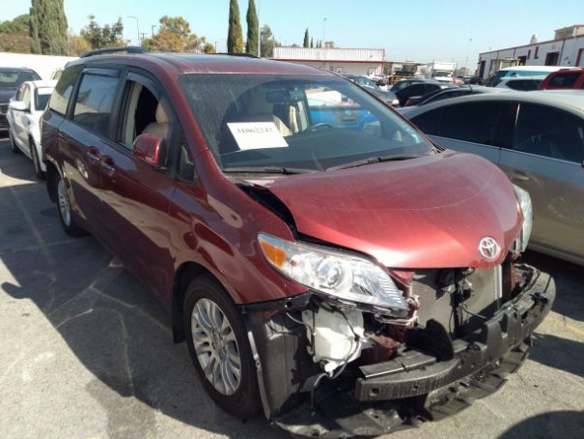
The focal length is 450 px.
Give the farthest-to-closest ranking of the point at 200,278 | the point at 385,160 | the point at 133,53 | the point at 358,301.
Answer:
the point at 133,53 > the point at 385,160 > the point at 200,278 > the point at 358,301

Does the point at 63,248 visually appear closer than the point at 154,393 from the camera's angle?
No

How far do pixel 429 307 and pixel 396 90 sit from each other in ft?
66.4

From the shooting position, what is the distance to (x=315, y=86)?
11.2 ft

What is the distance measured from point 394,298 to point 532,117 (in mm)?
3288

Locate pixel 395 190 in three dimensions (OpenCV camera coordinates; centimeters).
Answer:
(53, -15, 231)

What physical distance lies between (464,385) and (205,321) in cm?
136

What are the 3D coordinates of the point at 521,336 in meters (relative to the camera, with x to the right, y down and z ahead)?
(1.14, 0.58, 2.25)

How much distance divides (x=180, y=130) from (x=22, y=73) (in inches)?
536

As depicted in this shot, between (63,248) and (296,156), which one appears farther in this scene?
(63,248)

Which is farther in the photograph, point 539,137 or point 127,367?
point 539,137

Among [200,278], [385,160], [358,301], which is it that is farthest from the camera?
[385,160]

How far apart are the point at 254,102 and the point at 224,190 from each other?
929 millimetres

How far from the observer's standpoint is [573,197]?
3.78 m

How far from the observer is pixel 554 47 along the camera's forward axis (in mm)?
38579

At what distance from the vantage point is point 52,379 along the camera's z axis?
2806 mm

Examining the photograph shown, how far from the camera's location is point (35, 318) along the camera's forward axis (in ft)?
11.4

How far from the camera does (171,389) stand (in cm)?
272

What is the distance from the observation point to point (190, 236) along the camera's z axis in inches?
96.2

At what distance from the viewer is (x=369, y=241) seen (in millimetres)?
1972

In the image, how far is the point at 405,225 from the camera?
2.07 metres

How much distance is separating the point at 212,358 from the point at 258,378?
524 mm

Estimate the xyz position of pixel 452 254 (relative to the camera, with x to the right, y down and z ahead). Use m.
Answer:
(0.72, 0.16, 2.05)
